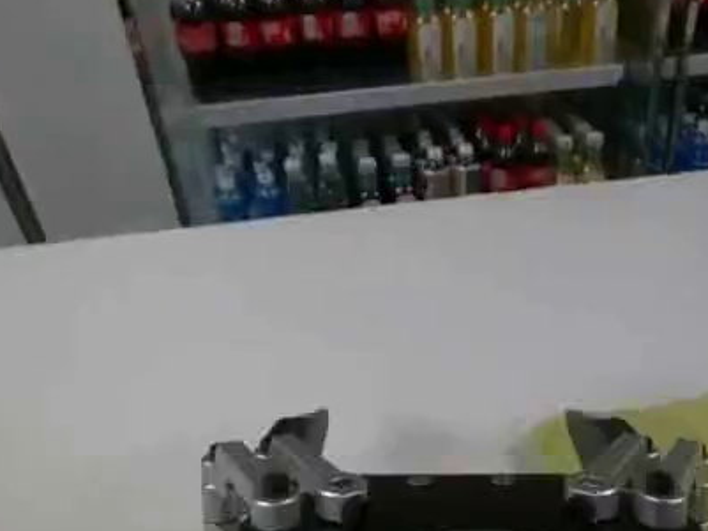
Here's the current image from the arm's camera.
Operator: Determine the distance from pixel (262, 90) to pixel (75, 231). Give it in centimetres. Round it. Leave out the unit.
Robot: 104
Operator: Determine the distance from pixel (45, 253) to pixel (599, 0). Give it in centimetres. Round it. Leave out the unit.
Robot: 109
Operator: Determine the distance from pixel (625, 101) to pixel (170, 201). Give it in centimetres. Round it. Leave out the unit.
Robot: 132
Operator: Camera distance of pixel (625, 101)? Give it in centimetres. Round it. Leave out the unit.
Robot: 118
